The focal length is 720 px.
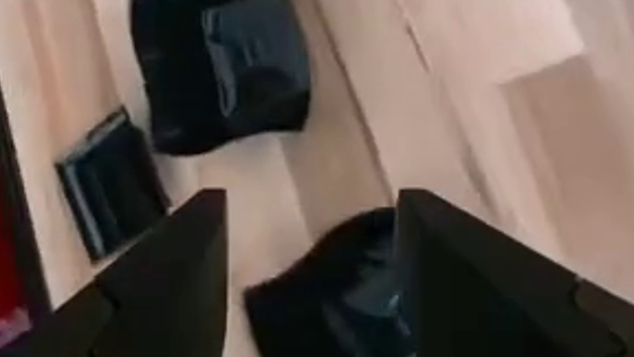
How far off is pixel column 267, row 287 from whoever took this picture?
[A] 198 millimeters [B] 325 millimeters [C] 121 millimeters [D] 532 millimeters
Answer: [B] 325 millimeters
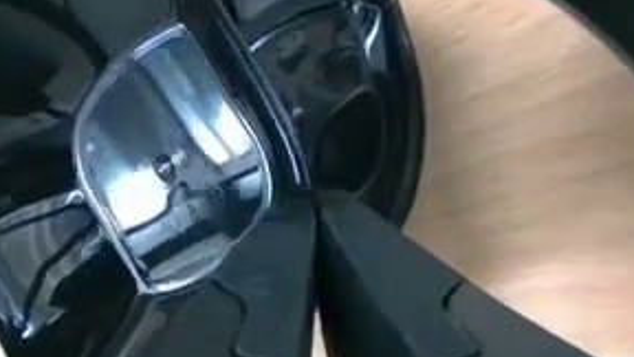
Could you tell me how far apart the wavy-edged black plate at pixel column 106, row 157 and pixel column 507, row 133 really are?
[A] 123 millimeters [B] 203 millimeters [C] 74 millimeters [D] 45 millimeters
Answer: [C] 74 millimeters
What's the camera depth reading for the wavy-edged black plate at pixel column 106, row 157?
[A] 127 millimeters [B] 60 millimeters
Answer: [A] 127 millimeters
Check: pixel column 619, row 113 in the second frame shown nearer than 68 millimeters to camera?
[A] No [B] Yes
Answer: [A] No
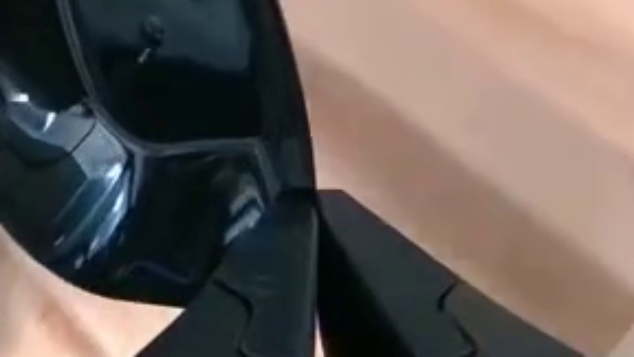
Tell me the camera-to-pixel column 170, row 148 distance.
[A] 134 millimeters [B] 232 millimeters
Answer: [A] 134 millimeters
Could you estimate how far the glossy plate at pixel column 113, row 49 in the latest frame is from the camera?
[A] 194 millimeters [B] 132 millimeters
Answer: [B] 132 millimeters
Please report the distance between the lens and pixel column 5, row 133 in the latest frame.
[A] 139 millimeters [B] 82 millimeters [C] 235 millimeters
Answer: [A] 139 millimeters
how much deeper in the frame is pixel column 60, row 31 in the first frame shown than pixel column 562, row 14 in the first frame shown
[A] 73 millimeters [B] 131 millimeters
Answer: [B] 131 millimeters
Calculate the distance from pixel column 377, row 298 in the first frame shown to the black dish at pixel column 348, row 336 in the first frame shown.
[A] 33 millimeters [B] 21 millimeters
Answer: [B] 21 millimeters
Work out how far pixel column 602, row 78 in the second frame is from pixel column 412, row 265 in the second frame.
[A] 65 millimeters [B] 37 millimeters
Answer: [A] 65 millimeters
